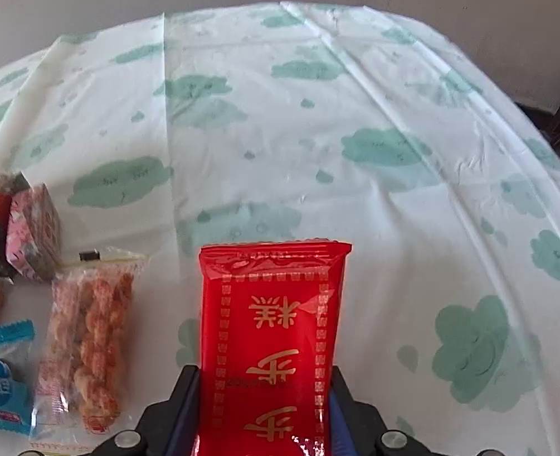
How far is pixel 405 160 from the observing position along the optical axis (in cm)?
23.3

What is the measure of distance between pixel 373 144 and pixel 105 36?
39.1 centimetres

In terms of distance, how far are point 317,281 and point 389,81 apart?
0.267 metres

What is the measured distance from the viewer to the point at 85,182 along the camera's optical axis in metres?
0.206

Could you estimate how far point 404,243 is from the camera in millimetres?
189

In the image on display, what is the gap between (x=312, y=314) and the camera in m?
0.113

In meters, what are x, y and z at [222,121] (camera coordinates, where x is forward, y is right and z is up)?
(0.245, -0.042, 0.080)

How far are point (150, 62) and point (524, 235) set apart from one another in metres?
0.369

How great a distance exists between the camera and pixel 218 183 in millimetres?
206

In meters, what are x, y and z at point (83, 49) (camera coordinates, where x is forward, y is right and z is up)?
(0.354, -0.249, 0.248)

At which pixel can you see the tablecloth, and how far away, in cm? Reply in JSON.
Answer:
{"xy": [378, 166], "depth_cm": 22.6}

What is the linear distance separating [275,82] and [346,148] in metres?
0.100

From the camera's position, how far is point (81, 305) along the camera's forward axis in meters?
0.134

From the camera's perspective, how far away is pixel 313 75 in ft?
0.976

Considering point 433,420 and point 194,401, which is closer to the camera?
point 194,401

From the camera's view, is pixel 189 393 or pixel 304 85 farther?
pixel 304 85

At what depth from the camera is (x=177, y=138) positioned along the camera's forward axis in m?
0.232
